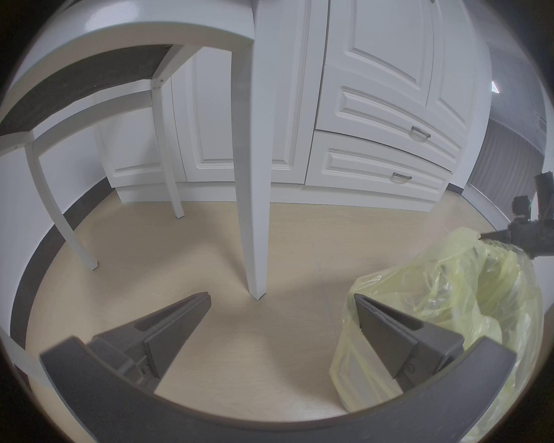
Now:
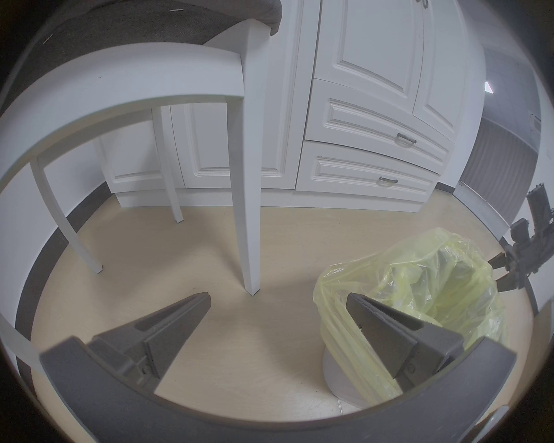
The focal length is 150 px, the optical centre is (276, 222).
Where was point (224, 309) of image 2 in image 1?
[225, 315]
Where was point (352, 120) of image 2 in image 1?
[366, 110]
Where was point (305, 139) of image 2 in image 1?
[315, 129]
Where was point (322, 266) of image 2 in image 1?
[335, 267]
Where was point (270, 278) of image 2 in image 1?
[278, 280]
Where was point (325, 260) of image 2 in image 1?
[338, 260]
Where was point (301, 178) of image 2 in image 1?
[311, 171]
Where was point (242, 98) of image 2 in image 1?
[252, 42]
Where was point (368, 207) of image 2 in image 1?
[380, 204]
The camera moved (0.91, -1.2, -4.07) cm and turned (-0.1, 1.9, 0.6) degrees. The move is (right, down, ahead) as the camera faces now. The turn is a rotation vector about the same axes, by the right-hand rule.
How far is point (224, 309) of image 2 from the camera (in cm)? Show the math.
In image 1: (225, 315)
Lens distortion: too large to triangulate
Estimated depth ≈ 28.3 cm
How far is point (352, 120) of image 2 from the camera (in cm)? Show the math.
In image 1: (366, 110)
Lens distortion: too large to triangulate
Estimated depth ≈ 37.8 cm
